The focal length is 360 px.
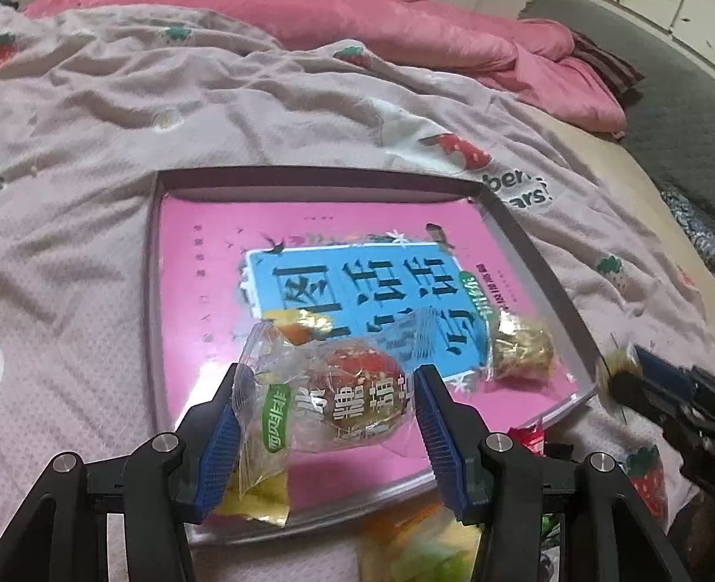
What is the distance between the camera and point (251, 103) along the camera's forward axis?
12.78 inches

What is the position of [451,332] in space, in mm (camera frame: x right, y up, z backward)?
(66, -29, -246)

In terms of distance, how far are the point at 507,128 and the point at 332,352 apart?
1.767ft

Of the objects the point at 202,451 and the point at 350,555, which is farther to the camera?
the point at 350,555

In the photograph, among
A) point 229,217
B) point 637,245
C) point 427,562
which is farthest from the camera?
point 637,245

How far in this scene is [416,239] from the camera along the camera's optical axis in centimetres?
29.6

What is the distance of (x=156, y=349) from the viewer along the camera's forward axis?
0.162 metres

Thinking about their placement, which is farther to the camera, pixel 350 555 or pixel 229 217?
pixel 229 217

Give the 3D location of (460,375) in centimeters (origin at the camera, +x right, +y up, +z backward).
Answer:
(6.8, -5.5, -22.6)

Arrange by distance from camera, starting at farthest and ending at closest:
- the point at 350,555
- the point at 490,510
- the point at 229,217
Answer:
1. the point at 229,217
2. the point at 350,555
3. the point at 490,510

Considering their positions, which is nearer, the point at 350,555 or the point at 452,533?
the point at 452,533

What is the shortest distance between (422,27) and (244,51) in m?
0.437

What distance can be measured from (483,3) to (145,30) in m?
2.894

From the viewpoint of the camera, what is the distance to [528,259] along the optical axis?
1.004ft

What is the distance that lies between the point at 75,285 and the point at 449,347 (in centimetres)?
24.5

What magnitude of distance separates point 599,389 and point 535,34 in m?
1.566

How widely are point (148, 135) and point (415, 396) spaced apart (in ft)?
1.024

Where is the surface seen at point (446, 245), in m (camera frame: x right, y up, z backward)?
(0.077, 0.039, -0.304)

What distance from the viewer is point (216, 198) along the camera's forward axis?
0.244m

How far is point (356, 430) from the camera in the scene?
0.356 ft

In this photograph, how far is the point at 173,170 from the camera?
0.217 m

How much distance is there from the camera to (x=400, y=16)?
23.74 inches

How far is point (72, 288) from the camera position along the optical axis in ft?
0.557
